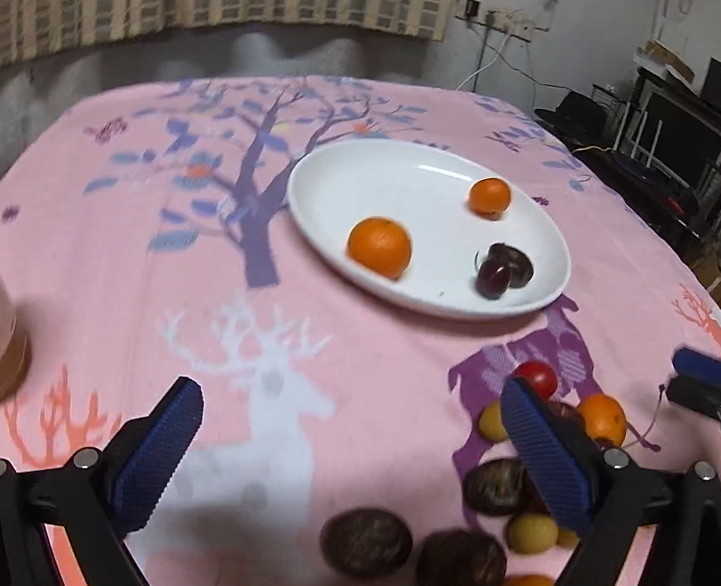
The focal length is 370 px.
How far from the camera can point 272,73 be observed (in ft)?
3.064

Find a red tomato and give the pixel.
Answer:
(535, 377)

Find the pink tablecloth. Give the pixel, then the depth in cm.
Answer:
(177, 274), 24.2 cm

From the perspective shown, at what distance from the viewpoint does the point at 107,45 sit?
679mm

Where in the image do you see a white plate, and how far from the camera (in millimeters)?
[416, 172], 386 millimeters

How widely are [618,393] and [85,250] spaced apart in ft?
1.447

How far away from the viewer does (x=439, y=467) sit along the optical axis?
7.15 inches

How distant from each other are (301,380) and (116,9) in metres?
0.974

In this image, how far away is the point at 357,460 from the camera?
0.585 ft

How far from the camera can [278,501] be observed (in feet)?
0.509

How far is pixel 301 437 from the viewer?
0.597 feet

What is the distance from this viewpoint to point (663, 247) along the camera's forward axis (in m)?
0.404

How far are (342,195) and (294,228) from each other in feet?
0.218

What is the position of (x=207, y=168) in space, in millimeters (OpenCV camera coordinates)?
(-159, -130, 346)

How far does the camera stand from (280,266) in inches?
10.35

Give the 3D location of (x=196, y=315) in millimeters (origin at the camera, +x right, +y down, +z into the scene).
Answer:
(-106, 15, 222)

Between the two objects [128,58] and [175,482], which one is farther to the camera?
[128,58]

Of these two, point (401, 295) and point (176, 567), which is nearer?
point (176, 567)

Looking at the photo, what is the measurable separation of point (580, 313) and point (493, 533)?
21.2 cm

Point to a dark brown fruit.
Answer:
(515, 259)
